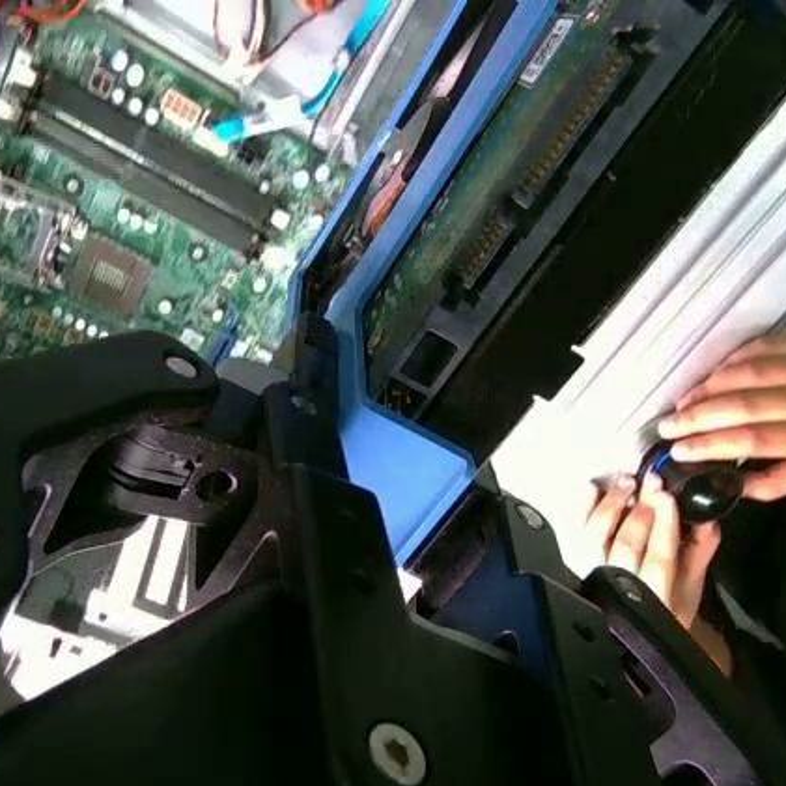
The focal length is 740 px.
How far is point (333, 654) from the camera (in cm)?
7.2
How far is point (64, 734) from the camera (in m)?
0.060
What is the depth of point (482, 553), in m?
0.125
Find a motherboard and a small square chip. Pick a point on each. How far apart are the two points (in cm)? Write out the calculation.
Motherboard: at (98, 213), depth ≈ 40.8 cm
Small square chip: at (111, 275), depth ≈ 42.6 cm
Offset across the image ≈ 3.0 cm
Depth offset = 42.6 − 40.8 = 1.8 cm
Distance = √(offset across the image² + depth offset²) = √(3.0² + 1.8²) = 3.5 cm
